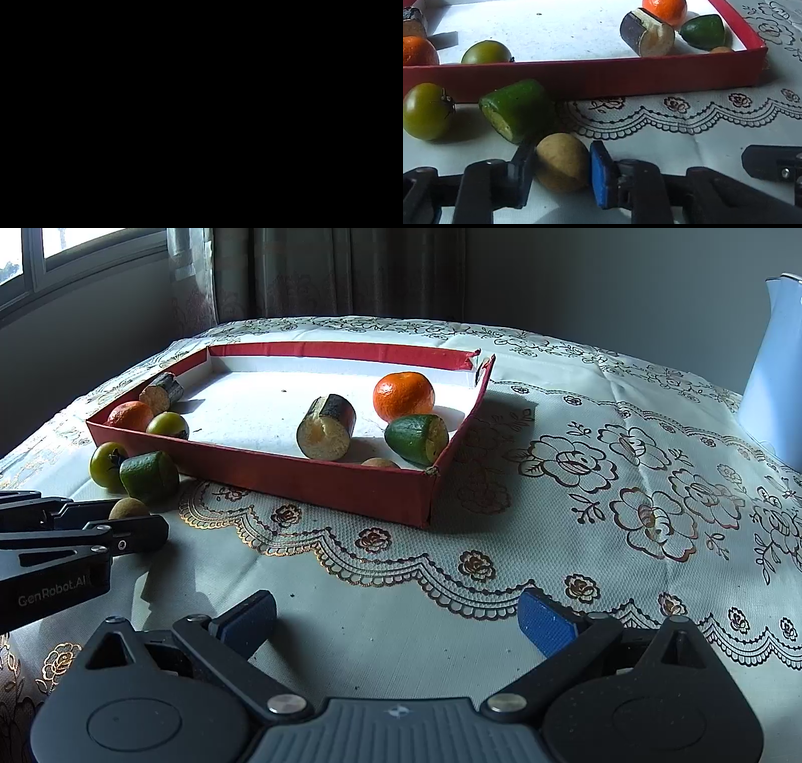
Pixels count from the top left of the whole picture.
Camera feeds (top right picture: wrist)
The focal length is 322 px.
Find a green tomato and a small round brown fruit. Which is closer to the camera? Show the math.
Green tomato: at (425, 112), depth ≈ 16.8 cm
Small round brown fruit: at (563, 162), depth ≈ 13.5 cm
Comparison: 13.5 < 16.8
Closer to the camera: small round brown fruit
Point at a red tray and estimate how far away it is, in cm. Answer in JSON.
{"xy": [555, 82], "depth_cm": 19.8}
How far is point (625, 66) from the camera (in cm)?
19.4
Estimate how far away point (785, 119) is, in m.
0.186
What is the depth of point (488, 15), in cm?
32.0
